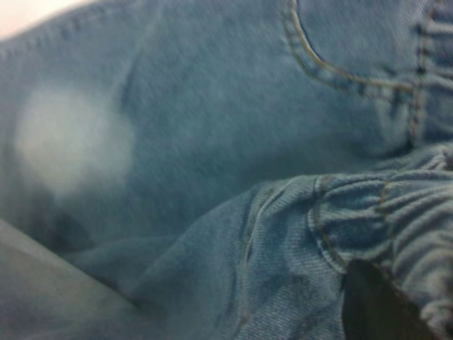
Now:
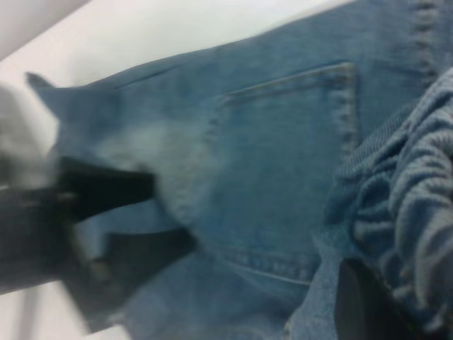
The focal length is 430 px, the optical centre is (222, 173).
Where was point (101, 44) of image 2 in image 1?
out of view
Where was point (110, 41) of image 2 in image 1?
out of view
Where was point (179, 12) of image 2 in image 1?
out of view
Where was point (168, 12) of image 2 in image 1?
out of view
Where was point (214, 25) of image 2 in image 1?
out of view
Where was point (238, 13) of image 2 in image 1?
out of view
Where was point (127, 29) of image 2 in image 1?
out of view
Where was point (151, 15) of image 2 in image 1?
out of view
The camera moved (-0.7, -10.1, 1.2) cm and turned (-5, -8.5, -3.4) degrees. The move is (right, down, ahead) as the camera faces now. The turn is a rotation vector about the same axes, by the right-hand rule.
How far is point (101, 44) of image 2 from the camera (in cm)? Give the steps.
In image 1: out of view, so can't triangulate
Depth by eye ≈ 43.4 cm
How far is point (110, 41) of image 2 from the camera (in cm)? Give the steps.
In image 1: out of view, so can't triangulate
Depth by eye ≈ 42.3 cm
